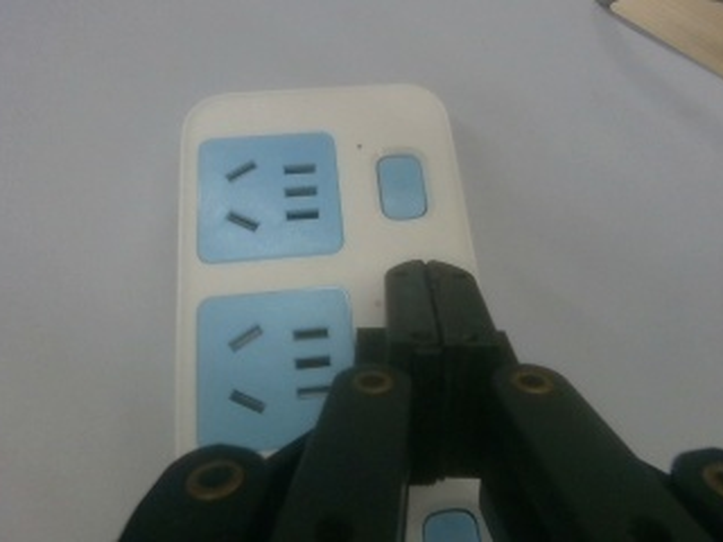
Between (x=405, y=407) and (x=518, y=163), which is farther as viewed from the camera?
(x=518, y=163)

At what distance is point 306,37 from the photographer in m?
0.176

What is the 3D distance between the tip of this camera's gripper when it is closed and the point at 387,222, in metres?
0.021

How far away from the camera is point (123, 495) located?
0.126 meters

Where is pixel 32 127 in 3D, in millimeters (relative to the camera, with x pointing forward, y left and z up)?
(161, 106, 46)

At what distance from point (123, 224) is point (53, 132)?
42 millimetres

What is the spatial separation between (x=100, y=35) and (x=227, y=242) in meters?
0.112

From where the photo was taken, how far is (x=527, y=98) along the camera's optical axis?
169mm

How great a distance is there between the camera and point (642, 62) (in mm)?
176

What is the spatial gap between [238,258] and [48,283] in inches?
2.67

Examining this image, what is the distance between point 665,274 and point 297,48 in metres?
0.144

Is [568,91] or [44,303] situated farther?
[568,91]

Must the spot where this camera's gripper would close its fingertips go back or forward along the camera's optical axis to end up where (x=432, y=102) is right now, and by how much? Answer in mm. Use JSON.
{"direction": "forward", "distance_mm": 21}

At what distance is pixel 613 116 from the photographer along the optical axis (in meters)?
0.168

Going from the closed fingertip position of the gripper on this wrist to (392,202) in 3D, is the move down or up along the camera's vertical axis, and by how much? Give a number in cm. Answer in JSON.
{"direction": "up", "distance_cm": 2.4}

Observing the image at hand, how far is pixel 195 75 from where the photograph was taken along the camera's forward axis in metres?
0.169

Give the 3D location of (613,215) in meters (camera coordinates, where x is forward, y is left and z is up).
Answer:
(0.155, -0.081, 0.018)

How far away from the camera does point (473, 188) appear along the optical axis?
157 mm

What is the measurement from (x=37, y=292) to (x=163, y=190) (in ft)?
0.150

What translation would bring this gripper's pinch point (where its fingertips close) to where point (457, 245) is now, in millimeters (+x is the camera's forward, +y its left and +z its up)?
(7, -10, 13)

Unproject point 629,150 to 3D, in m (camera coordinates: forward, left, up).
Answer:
(0.163, -0.091, 0.041)

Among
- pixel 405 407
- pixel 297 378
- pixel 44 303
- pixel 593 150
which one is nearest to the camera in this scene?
pixel 405 407

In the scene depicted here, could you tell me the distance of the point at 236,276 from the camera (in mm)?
115

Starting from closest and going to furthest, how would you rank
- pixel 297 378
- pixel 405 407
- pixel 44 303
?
pixel 405 407 → pixel 297 378 → pixel 44 303

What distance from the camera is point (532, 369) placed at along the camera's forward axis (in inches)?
2.87

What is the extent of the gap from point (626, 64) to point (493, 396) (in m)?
0.162

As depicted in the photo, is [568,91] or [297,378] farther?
[568,91]
